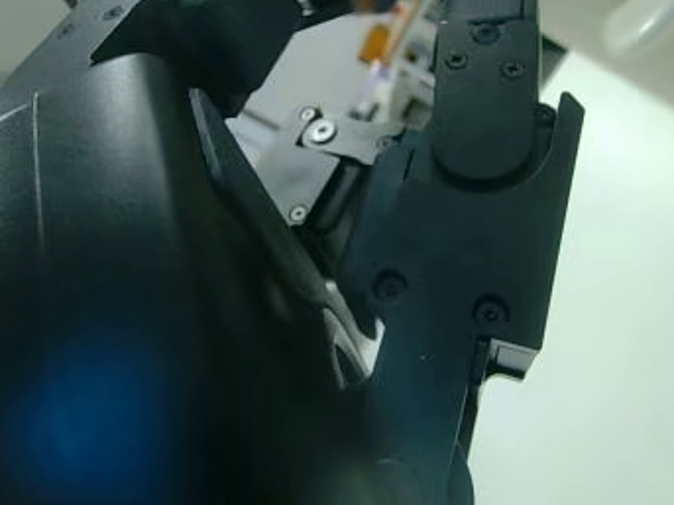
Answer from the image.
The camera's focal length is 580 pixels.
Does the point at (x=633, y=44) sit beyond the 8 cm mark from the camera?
Yes
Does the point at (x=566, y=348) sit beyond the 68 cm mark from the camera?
No
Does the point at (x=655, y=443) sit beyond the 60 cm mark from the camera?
No
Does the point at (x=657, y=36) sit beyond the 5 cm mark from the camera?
Yes
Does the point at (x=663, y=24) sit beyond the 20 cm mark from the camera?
No
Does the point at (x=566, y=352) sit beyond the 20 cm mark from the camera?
Yes
